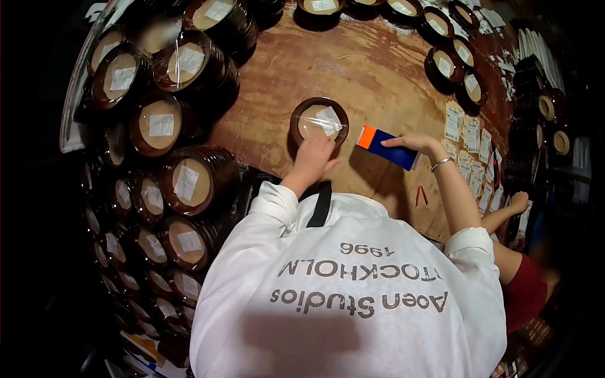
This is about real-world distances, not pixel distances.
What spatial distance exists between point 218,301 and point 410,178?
606mm

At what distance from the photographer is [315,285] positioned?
197 millimetres

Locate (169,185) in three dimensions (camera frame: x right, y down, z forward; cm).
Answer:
(-31.0, -1.2, 33.6)

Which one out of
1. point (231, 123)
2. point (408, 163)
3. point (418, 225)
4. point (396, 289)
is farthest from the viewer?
point (418, 225)

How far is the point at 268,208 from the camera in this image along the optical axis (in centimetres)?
35.9

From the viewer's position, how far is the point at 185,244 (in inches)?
15.72

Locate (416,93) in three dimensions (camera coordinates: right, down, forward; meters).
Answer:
(0.344, -0.323, 0.512)

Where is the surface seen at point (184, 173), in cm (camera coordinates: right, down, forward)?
(-28.4, -3.9, 36.3)

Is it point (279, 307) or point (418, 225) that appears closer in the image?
point (279, 307)

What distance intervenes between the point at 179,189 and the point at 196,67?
0.276 m

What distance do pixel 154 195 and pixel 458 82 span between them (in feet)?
3.296

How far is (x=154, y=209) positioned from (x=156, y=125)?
218mm

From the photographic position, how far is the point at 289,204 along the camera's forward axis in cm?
37.1

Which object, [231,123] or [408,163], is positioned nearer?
[408,163]

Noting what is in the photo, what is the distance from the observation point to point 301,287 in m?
0.197

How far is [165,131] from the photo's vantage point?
0.328 metres

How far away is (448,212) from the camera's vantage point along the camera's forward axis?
305 mm

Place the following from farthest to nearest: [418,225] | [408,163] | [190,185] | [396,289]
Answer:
1. [418,225]
2. [408,163]
3. [190,185]
4. [396,289]

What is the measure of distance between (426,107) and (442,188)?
0.367 metres

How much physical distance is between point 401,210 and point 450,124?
0.365m

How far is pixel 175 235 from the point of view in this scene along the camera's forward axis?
38.5cm

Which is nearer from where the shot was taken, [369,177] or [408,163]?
[408,163]

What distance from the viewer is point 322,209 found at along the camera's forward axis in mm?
430
